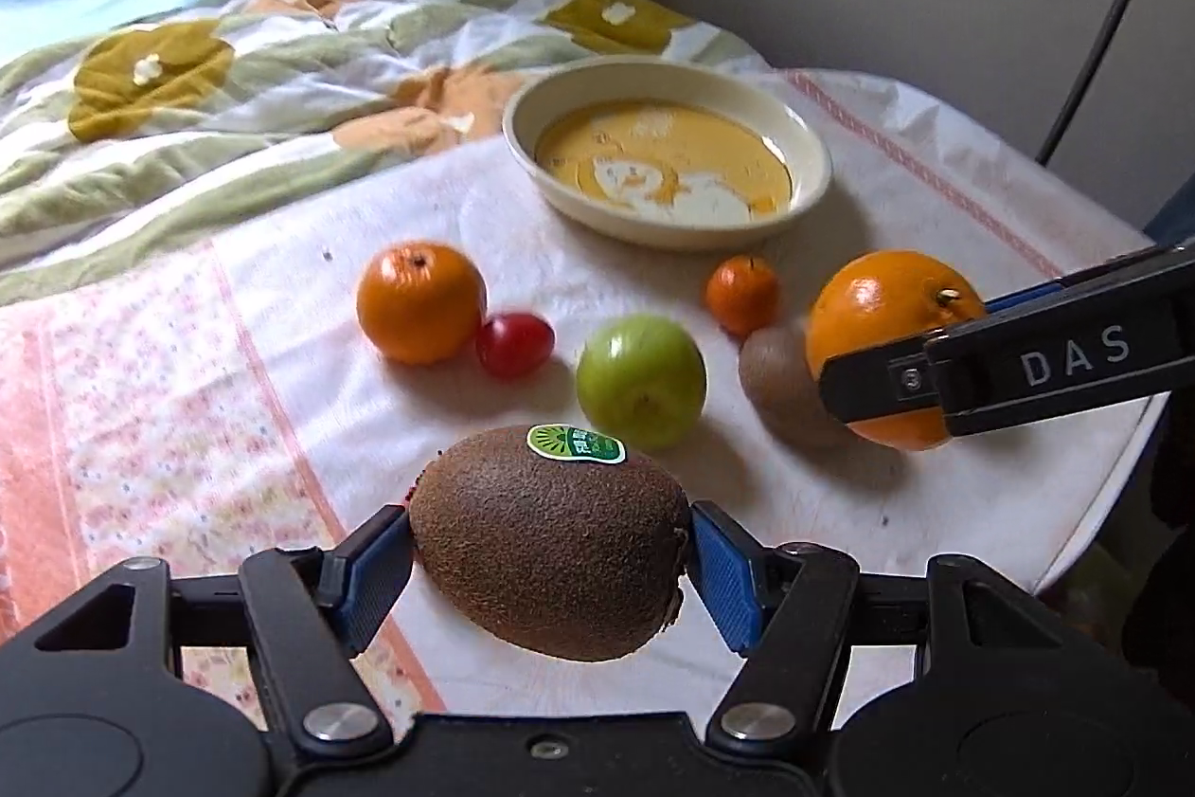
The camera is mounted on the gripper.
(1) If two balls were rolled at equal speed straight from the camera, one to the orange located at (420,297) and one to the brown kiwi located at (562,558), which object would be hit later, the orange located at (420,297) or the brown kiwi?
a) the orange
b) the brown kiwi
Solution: a
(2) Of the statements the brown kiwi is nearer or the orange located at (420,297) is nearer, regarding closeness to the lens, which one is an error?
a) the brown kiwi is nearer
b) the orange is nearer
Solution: b
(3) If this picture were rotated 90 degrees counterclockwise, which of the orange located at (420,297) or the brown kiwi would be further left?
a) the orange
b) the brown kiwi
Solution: a
